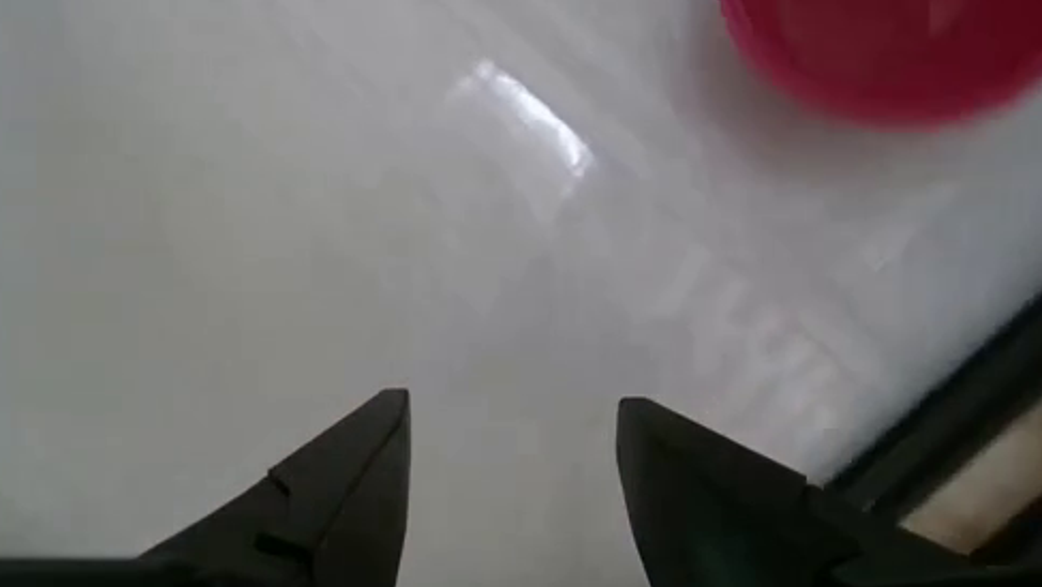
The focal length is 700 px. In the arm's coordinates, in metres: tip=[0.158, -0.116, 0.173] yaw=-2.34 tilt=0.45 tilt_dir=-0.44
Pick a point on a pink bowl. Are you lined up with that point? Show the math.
Pink bowl: at (910, 11)
Where the gripper would land: (538, 379)
Offset right in the image ≈ 0.129 m
Offset up in the image ≈ 0.128 m
Image right, in the arm's axes = (cos(yaw), sin(yaw)) = (cos(-2.34), sin(-2.34)) = (-0.696, -0.718)
Image up, in the arm's axes = (-sin(yaw), cos(yaw)) = (0.718, -0.696)
Move = offset right × image right + offset up × image up = 0.129 × (-0.696, -0.718) + 0.128 × (0.718, -0.696) = (0.002, -0.182) m
New position = tip + move = (0.158, -0.116) + (0.002, -0.182) = (0.160, -0.298) m
Length of the move = √(0.002² + (-0.182)²) = 0.182 m
Lined up (within 0.02 m)? 0.182 ≥ 0.02, so no
